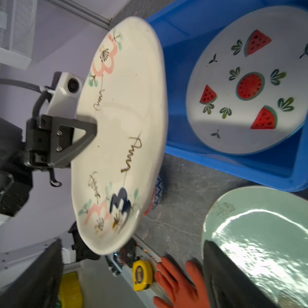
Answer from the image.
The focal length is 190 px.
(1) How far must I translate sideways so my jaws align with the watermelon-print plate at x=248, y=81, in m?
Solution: right by 0.180 metres
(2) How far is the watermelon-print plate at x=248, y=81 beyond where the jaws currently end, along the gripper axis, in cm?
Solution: approx. 23.0 centimetres
